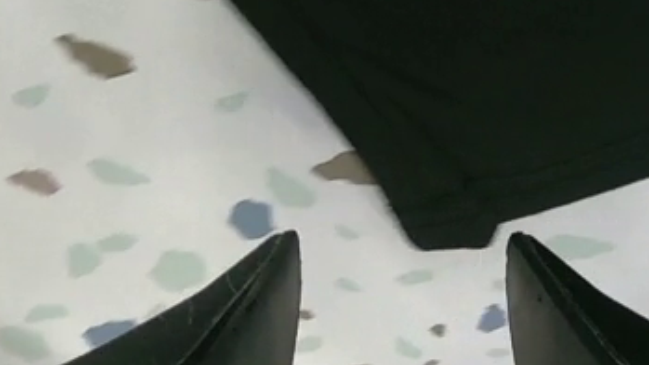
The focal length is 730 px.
Which way should the wrist camera pan, left or right, to push the fabric seen at (51, 133) out of the image soonest? Right.
If the fabric seen at (51, 133) swapped spots with whatever lies at the centre of the frame, would the fabric seen at (51, 133) head right or left? Right.
